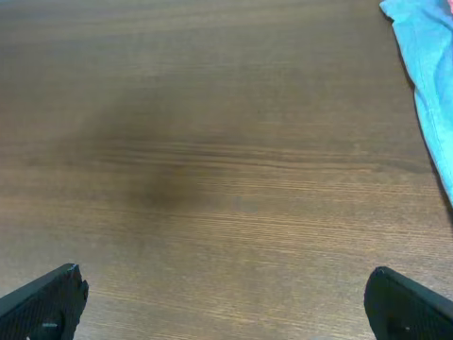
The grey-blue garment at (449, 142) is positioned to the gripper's right.
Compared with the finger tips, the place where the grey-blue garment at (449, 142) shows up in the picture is higher.
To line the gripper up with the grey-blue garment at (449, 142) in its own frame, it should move 26 cm to the right and 5 cm down.
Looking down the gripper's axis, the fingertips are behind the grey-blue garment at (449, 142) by 26 cm.
